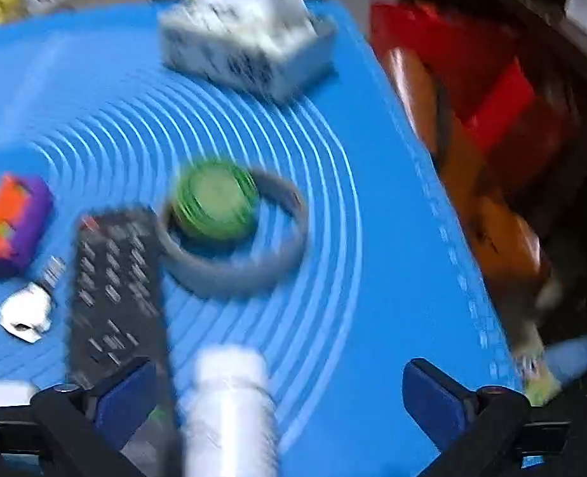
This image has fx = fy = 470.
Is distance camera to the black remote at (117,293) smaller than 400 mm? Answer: yes
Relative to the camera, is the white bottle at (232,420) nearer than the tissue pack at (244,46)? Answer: yes
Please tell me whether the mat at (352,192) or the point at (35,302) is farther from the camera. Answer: the mat at (352,192)
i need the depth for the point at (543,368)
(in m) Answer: 0.707 m
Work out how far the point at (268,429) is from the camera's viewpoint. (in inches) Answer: 7.1 in
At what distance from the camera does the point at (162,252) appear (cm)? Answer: 25.6 cm
